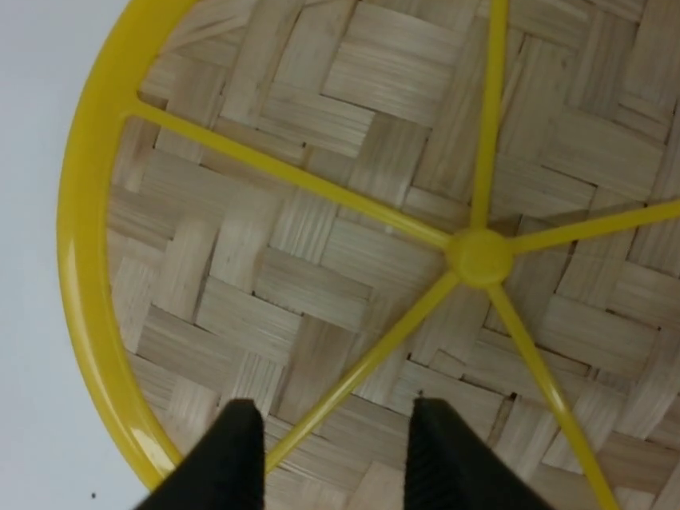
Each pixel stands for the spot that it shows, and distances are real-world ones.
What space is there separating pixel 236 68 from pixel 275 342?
72 mm

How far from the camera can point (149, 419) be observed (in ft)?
0.639

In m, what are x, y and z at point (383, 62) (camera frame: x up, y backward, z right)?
(0.048, -0.182, 0.011)

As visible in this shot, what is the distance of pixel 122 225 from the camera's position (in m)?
0.193

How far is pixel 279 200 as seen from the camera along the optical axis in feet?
0.604

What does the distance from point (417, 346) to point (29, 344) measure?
0.379 ft

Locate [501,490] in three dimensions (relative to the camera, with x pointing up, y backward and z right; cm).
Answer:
(-2.8, -8.6, 1.9)

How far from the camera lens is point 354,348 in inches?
7.28

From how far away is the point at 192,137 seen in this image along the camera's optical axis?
188 mm

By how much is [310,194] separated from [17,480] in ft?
0.415

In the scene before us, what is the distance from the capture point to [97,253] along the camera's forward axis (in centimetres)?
19.5

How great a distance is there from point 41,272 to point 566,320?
0.486 ft

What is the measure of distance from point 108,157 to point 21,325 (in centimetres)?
6.0

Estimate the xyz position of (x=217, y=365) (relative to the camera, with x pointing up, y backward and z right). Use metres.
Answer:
(-0.030, -0.191, -0.033)

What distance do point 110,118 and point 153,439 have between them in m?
0.087

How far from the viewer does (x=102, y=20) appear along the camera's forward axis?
0.678ft

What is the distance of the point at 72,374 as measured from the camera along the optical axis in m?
0.213

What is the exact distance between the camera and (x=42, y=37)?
0.679ft
